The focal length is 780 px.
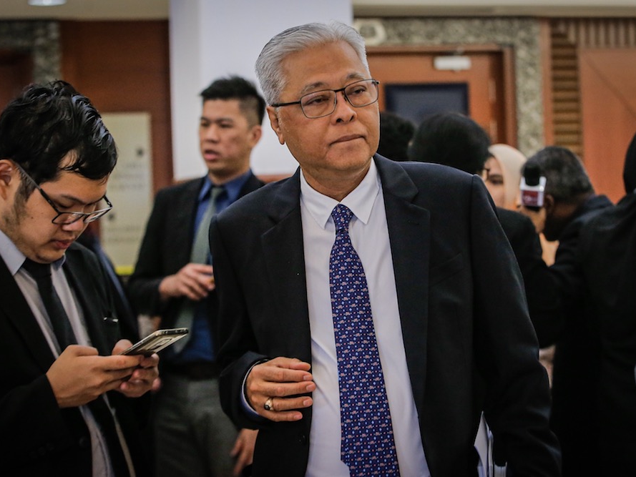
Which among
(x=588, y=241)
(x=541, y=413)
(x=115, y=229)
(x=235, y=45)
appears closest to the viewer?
(x=541, y=413)

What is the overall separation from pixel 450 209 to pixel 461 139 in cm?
71

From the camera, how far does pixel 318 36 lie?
1.74m

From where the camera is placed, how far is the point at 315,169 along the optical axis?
1763 millimetres

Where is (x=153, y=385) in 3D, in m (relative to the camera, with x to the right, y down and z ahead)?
(-0.42, 0.38, 2.00)

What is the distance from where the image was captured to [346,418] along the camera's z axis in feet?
5.33

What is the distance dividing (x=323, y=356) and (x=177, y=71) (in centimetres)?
409

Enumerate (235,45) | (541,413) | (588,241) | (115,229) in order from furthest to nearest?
1. (115,229)
2. (235,45)
3. (588,241)
4. (541,413)

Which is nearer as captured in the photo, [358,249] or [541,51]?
[358,249]

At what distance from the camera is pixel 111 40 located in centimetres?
584

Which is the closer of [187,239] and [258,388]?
[258,388]

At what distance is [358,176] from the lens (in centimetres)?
178

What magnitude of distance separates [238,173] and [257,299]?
146cm

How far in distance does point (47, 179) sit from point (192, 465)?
157 centimetres

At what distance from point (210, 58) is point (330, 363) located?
11.4 ft

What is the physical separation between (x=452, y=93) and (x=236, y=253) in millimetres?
4647

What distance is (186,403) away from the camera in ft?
9.63

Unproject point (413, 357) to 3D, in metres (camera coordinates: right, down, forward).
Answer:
(0.19, 0.24, 1.59)

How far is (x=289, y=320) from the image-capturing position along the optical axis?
5.49 ft

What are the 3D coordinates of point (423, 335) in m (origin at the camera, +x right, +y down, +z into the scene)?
(0.22, 0.20, 1.60)

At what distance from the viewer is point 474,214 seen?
5.51 ft

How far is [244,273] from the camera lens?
5.83ft
